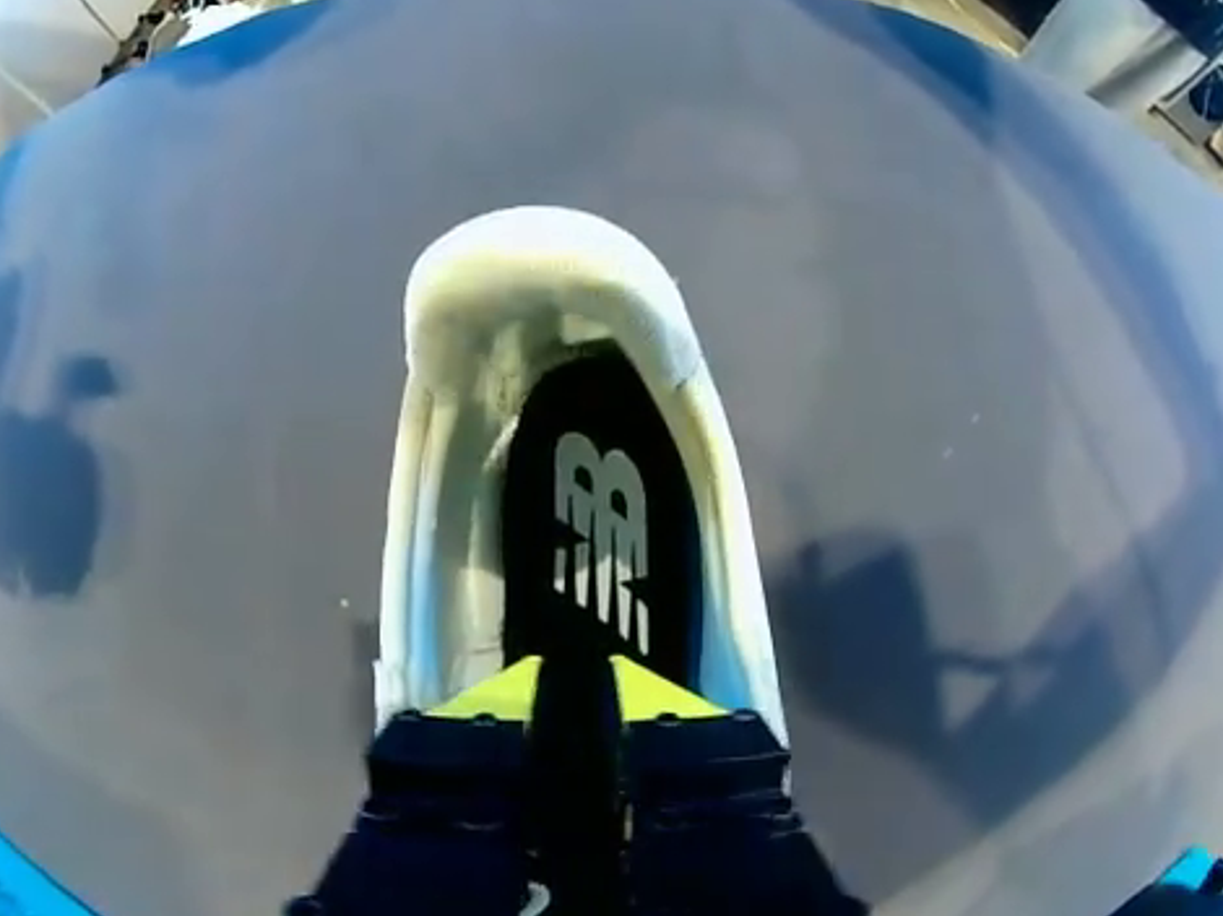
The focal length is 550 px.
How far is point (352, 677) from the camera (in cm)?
18.3
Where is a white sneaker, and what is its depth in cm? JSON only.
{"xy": [568, 487], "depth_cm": 12.7}
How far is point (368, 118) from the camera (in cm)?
21.8
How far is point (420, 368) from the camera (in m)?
0.096
